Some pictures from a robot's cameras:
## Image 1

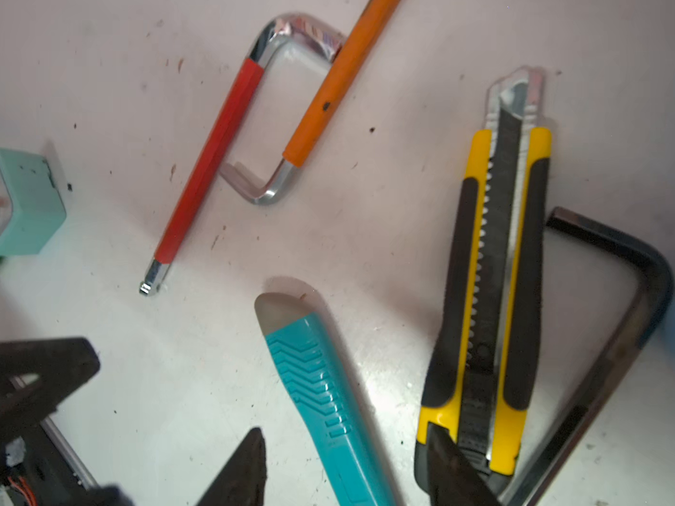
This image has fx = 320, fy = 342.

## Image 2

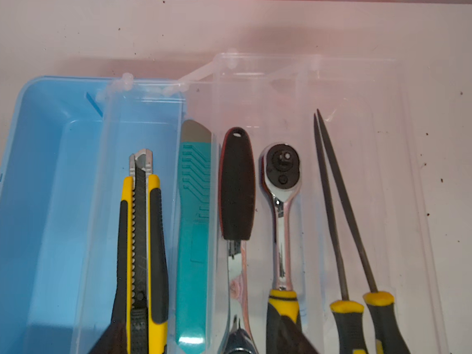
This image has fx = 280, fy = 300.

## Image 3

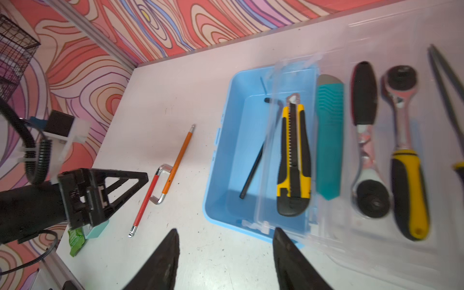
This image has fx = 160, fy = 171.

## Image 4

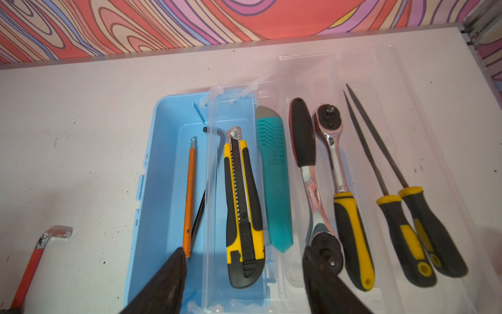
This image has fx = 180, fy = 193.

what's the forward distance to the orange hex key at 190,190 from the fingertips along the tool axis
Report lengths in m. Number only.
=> 0.168
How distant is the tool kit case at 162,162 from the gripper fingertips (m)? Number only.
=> 0.222
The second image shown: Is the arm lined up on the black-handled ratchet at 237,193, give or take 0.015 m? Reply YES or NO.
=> NO.
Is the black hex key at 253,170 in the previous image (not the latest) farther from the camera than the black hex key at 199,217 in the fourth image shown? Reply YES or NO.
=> YES.
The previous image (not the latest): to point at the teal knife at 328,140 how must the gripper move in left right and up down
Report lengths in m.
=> right 0.132 / up 0.001
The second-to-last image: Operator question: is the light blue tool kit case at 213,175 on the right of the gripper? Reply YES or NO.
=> NO.
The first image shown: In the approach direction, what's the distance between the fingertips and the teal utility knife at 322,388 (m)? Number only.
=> 0.051
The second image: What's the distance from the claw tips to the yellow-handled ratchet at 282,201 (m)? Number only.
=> 0.099
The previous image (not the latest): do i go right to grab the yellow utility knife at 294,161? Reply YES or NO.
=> YES.
